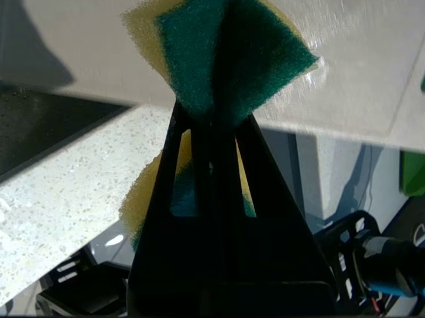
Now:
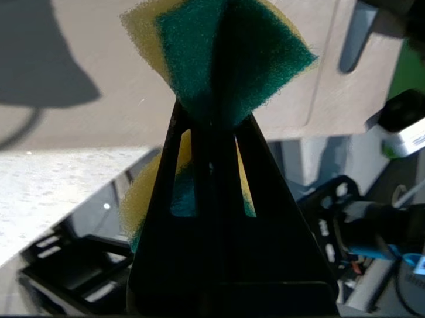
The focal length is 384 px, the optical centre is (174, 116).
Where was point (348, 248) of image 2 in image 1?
[367, 284]
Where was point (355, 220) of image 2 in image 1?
[374, 255]
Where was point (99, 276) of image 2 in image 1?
[116, 303]
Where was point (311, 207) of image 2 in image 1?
[330, 240]
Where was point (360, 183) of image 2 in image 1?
[379, 219]
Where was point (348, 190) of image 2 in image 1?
[366, 226]
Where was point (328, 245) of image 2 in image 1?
[347, 279]
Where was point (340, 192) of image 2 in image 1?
[358, 227]
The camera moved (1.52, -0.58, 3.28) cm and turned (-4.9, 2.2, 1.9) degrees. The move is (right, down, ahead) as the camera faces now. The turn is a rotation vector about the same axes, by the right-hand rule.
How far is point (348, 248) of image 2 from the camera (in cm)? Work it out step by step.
Match in image 1: (367, 284)
Lens distortion: small
Corrected for the turn = (367, 284) rotated by (4.9, -2.2, -1.9) degrees = (348, 238)
Disparity in y = 238 − 248 = -10 px
Pixels from centre = 238 − 116 = 122 px
Depth = (focal length × move down − pixels from centre × move ahead) ÷ disparity = (384 × (-0.58) − 122 × 3.28) ÷ (-10) = (-222.72 − 400.16) ÷ (-10) = -622.88 ÷ (-10) = 62.3 cm
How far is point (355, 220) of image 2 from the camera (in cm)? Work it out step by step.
Match in image 1: (374, 255)
Lens distortion: small
Corrected for the turn = (374, 255) rotated by (4.9, -2.2, -1.9) degrees = (355, 211)
Disparity in y = 211 − 220 = -9 px, too small to triangulate
Depth ≈ 60.6 cm
